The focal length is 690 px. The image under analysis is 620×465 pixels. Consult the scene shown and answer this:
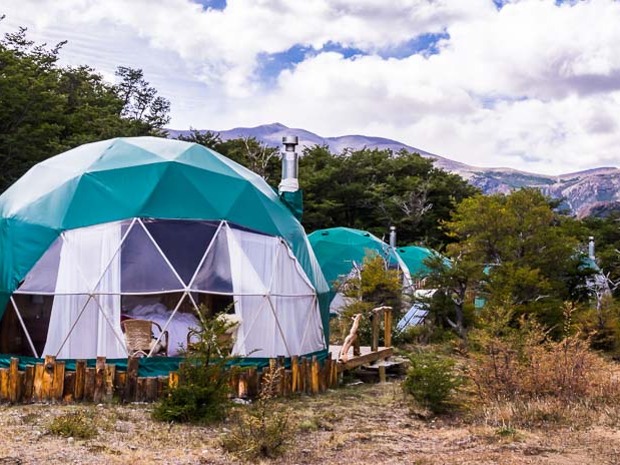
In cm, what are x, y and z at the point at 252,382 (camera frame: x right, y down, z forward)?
(-81, 213, 983)

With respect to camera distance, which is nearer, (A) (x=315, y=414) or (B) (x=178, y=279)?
(A) (x=315, y=414)

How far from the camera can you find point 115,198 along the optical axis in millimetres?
10994

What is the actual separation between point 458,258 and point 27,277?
10.7 metres

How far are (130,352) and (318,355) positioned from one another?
342cm

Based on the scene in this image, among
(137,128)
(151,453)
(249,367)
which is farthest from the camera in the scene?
(137,128)

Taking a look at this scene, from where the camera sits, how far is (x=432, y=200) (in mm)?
39507

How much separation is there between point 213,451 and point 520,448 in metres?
3.06

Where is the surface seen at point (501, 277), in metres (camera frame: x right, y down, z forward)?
(4.63, 1.08, 16.57)

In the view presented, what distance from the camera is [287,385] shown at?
10.1 m

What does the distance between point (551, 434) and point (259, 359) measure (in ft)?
15.6

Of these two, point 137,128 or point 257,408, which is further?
point 137,128

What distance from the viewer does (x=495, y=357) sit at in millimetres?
9173

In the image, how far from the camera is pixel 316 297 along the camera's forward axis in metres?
12.2

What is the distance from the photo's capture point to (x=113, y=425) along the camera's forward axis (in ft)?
25.1

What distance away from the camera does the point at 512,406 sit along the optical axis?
8.45 meters

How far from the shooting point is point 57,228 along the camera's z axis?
1064cm

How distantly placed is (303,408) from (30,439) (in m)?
3.61

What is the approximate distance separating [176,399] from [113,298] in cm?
275

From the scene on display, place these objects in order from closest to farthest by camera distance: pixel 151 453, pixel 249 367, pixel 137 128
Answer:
pixel 151 453 → pixel 249 367 → pixel 137 128

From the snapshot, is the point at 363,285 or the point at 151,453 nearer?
the point at 151,453

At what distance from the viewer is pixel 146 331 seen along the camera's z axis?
10.2 m

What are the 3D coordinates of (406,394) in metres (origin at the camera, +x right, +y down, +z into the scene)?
(1.42, 2.40, 10.18)
